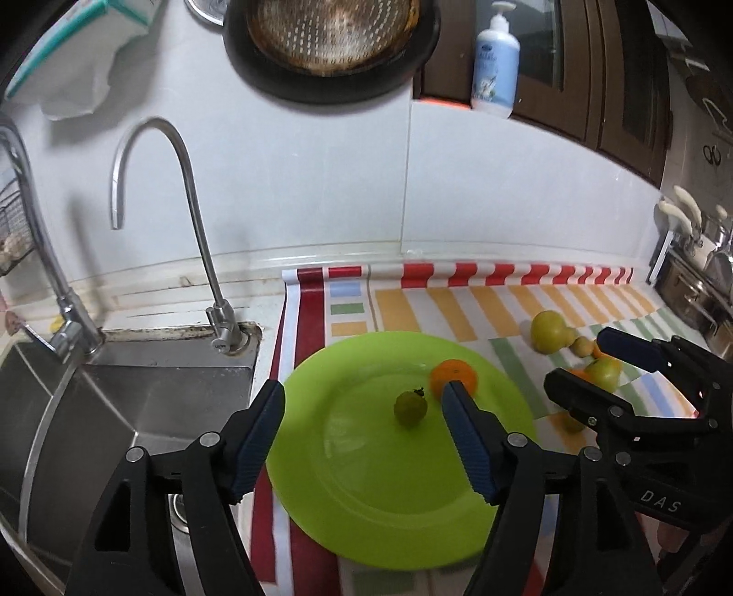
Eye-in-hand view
Which one's further back, the lime-green plate at pixel <366, 499> or the small green fruit at pixel <411, 407>? Of the lime-green plate at pixel <366, 499> and the small green fruit at pixel <411, 407>, the one sitting further away is the small green fruit.
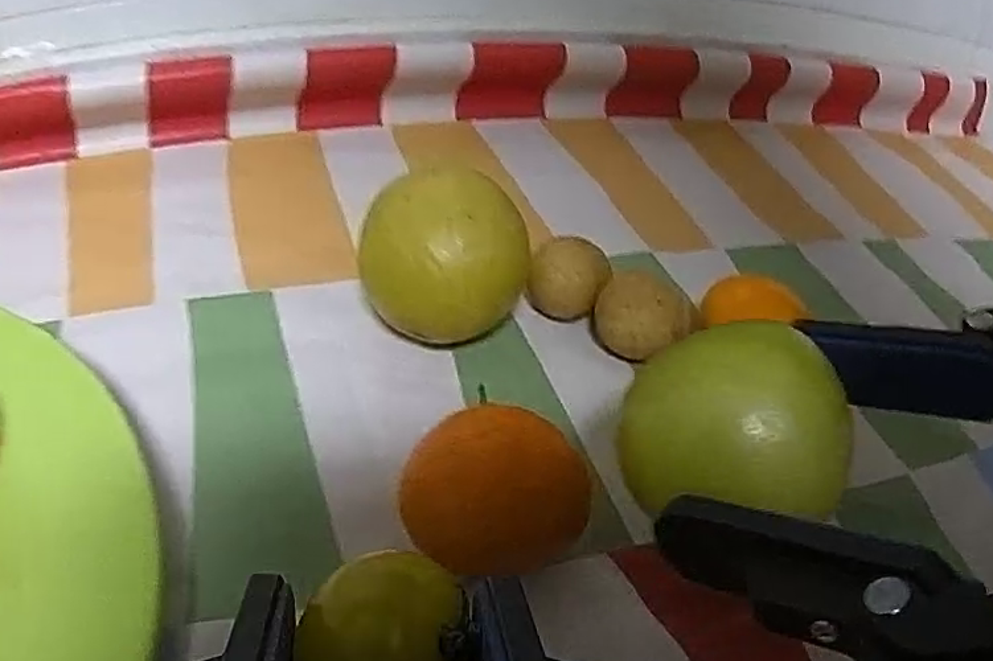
Which one's further back, the yellow-green tomato at pixel <382, 645> or the large green apple at pixel <737, 427>? Of the yellow-green tomato at pixel <382, 645> and the large green apple at pixel <737, 427>, the one sitting further away is the large green apple.
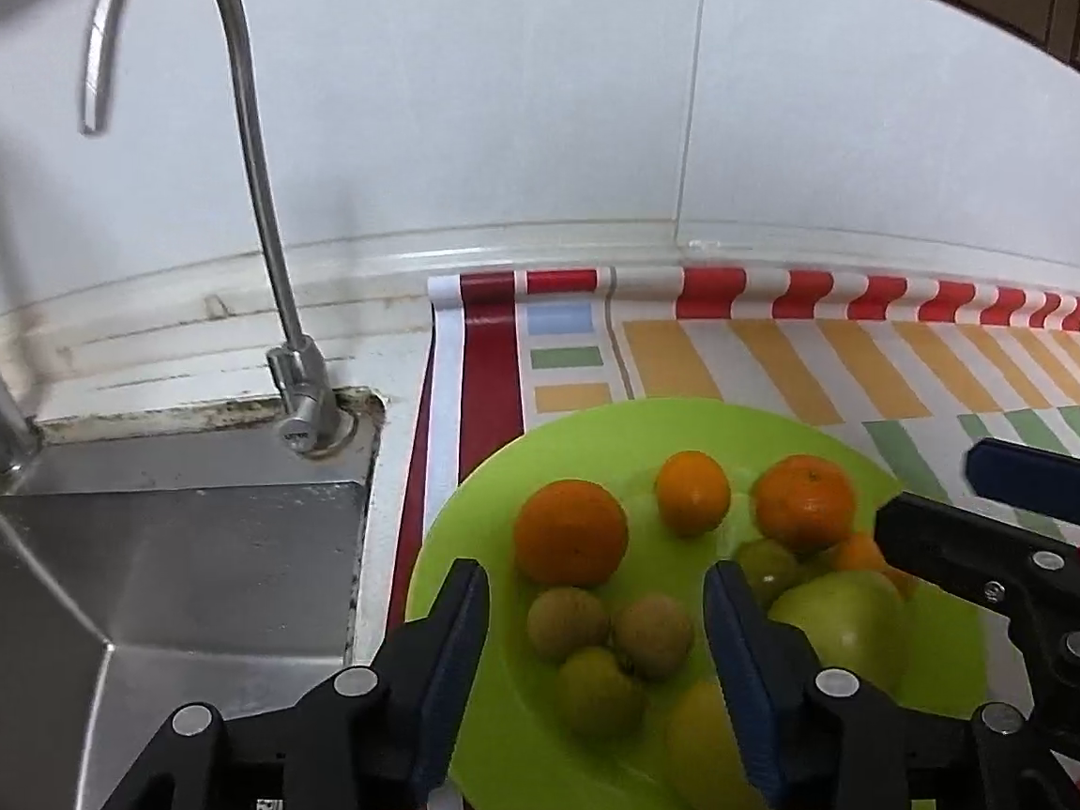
Which one's further back, the striped mat at pixel <790, 362> or the curved tap at pixel <241, 75>? Of the striped mat at pixel <790, 362> and the curved tap at pixel <241, 75>, the one sitting further away is the striped mat.
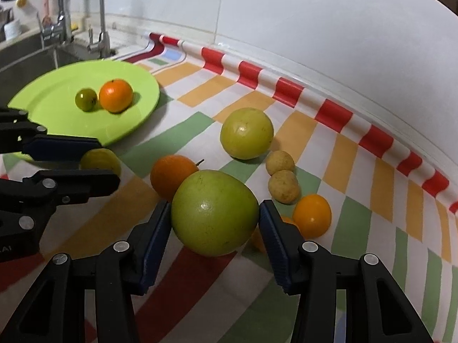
Which one's further back, the large green apple at pixel <215, 213> or the lime-green plate at pixel <46, 94>? Of the large green apple at pixel <215, 213> and the lime-green plate at pixel <46, 94>, the one sitting further away is the lime-green plate.
